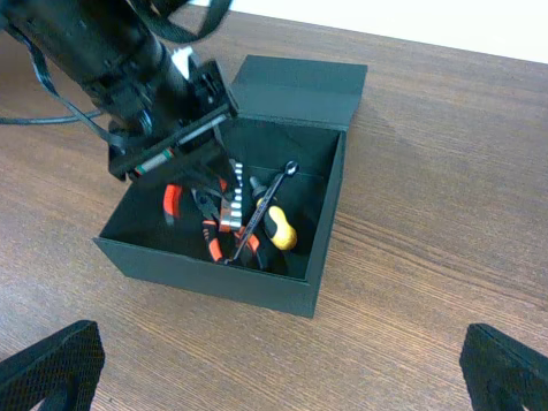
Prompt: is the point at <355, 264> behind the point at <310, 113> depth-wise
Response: No

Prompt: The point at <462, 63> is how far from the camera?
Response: 58.2 centimeters

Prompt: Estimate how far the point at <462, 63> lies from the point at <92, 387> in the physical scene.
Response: 65.5 centimeters

